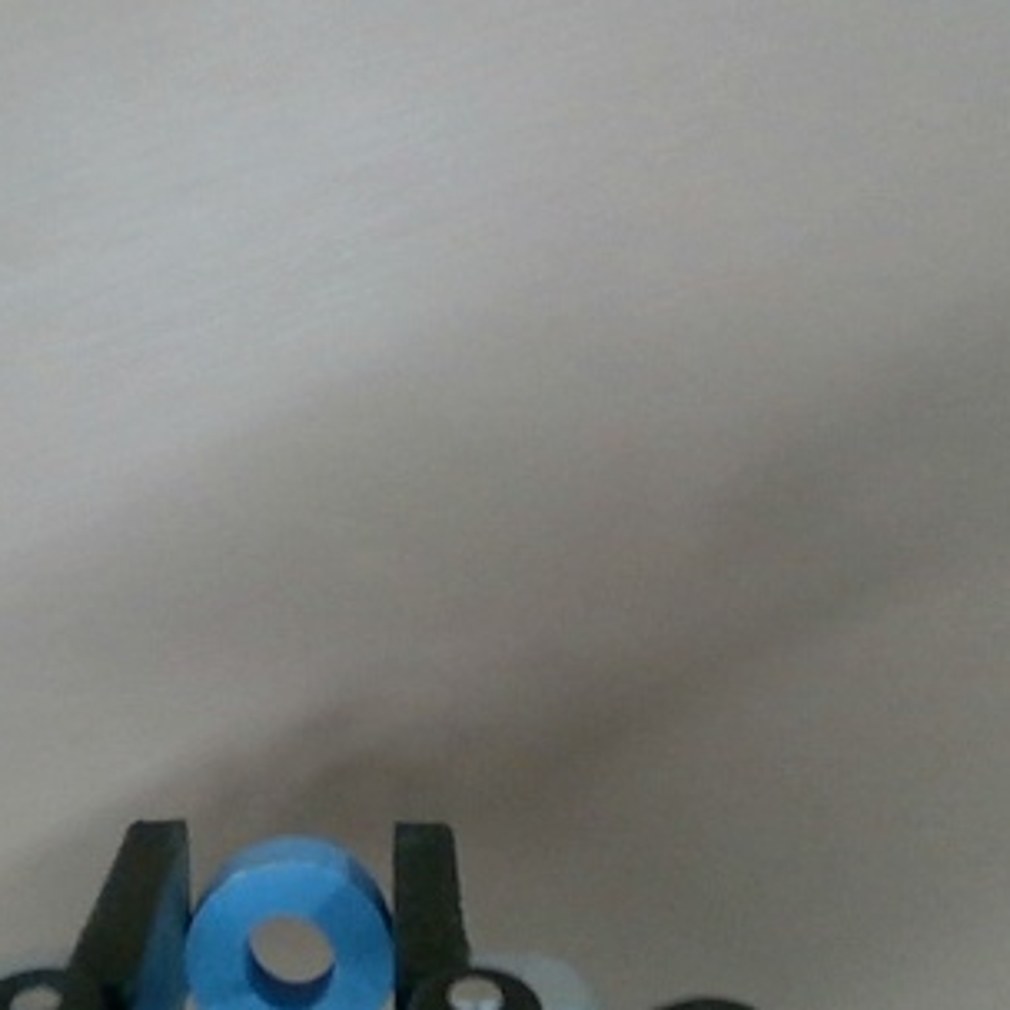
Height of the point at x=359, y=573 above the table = 0.0 in
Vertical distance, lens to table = 9.1 in
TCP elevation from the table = 2.7 in
